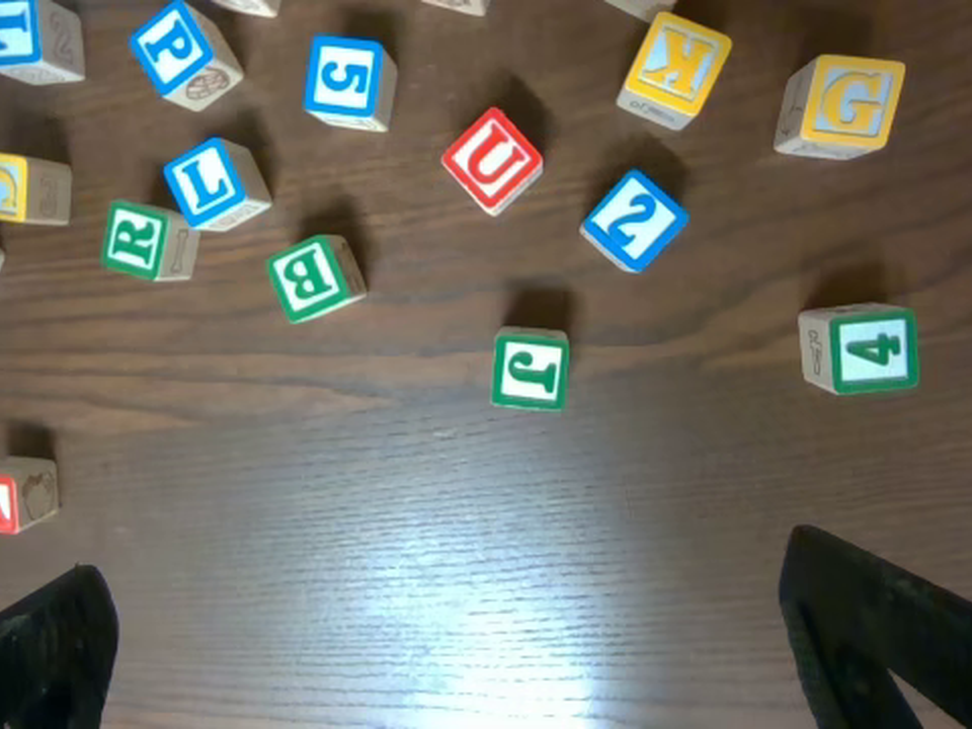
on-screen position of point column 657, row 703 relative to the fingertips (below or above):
below
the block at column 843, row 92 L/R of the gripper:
right
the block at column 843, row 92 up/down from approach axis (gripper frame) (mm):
62 up
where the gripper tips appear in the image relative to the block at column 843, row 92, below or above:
below
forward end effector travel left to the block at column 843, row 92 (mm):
185
